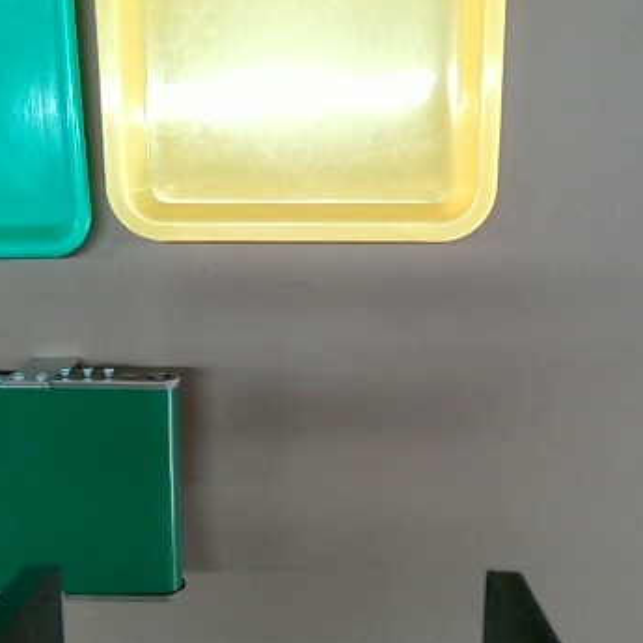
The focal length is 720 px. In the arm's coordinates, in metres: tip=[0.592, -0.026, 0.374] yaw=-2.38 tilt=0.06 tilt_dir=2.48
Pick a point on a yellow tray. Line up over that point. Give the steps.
Yellow tray: at (304, 25)
Going straight down, the gripper lands at: (303, 318)
Gap right in the image ≈ 0.005 m
Gap up in the image ≈ 0.204 m
Image right, in the arm's axes = (cos(yaw), sin(yaw)) = (cos(-2.38), sin(-2.38)) = (-0.724, -0.690)
Image up, in the arm's axes = (-sin(yaw), cos(yaw)) = (0.690, -0.724)
Move = gap right * image right + gap up * image up = 0.005 * (-0.724, -0.690) + 0.204 * (0.690, -0.724) = (0.137, -0.151) m
Target = tip + move = (0.592, -0.026) + (0.137, -0.151) = (0.729, -0.177) m
Length of the move = sqrt(0.137^2 + (-0.151)^2) = 0.204 m
Already lined up (within 0.02 m)? 0.204 >= 0.02, so no
